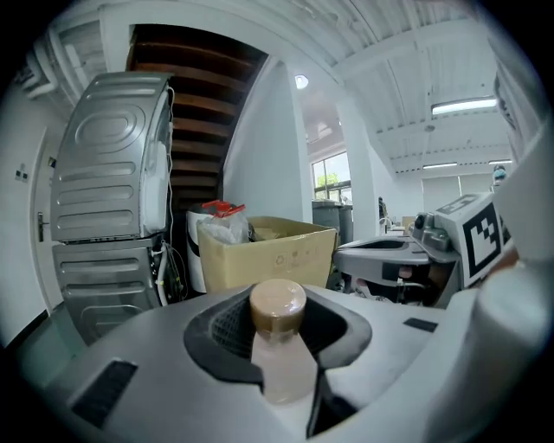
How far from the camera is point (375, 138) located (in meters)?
2.169

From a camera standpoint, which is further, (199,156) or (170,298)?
(199,156)

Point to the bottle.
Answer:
(279,347)

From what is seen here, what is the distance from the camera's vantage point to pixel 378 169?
337.8cm

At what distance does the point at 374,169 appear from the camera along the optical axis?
1.145m

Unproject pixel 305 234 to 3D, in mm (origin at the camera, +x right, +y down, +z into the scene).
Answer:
(106, 48, 447)

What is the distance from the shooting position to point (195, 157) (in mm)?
1493

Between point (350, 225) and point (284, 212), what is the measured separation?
1.077m

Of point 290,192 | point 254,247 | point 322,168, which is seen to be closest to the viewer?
point 254,247

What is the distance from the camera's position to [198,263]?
103.7cm

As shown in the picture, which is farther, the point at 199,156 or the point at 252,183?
the point at 199,156

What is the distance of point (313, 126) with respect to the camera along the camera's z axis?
3.399 m

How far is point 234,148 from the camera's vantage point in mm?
1741

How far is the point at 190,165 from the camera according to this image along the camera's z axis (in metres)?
1.504

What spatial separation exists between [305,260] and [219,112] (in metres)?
1.645

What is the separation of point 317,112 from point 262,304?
13.099 feet

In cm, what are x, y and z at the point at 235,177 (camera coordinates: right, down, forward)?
(-56.1, -60.4, 172.0)

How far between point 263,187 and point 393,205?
5633mm
